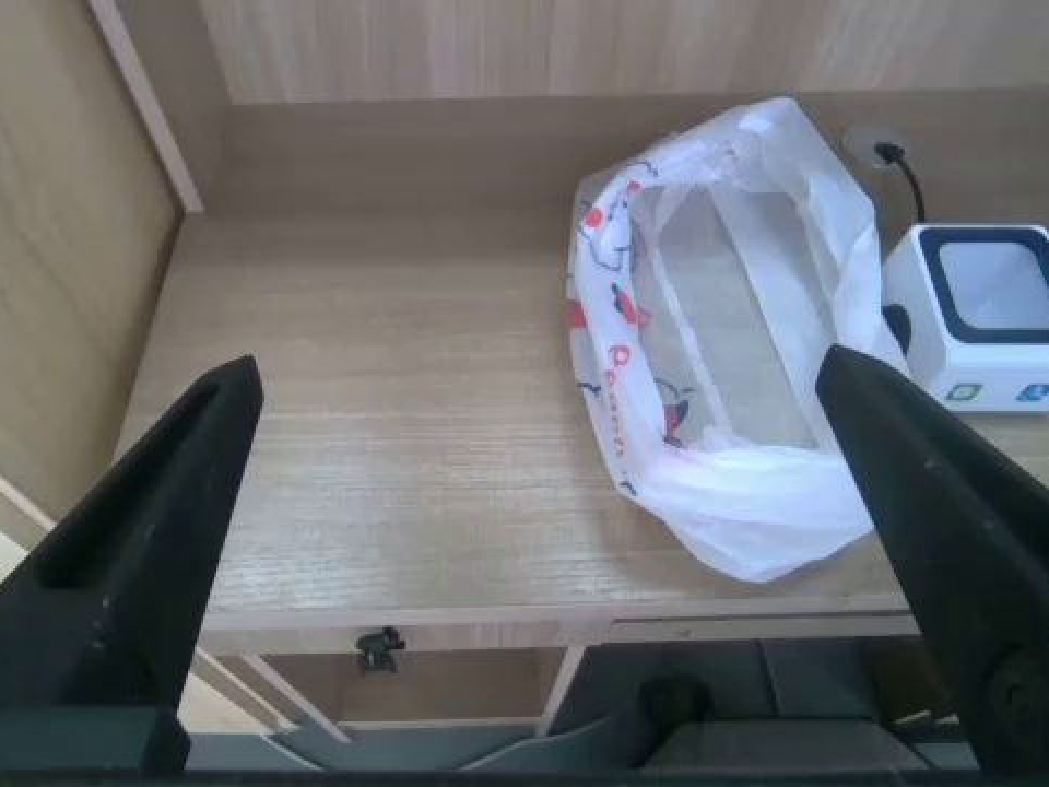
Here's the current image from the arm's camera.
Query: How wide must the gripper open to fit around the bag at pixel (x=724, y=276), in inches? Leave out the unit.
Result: 7.9
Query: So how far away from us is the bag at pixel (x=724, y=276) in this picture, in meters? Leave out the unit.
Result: 0.543
